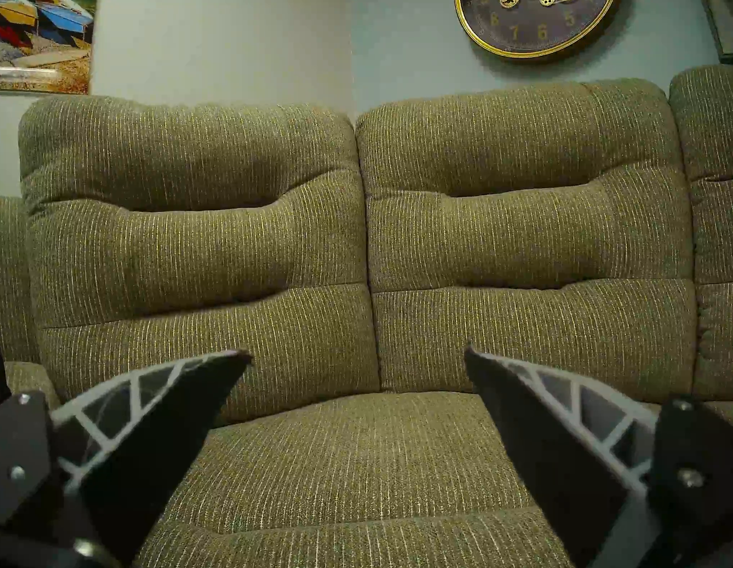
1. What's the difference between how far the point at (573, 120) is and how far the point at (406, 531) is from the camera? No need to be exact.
Roughly 14 inches.
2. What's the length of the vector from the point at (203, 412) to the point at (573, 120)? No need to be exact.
Roughly 32 inches.
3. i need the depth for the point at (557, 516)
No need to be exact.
Roughly 3 inches.
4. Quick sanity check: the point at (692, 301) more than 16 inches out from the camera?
Yes.
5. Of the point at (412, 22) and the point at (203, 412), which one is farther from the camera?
The point at (412, 22).
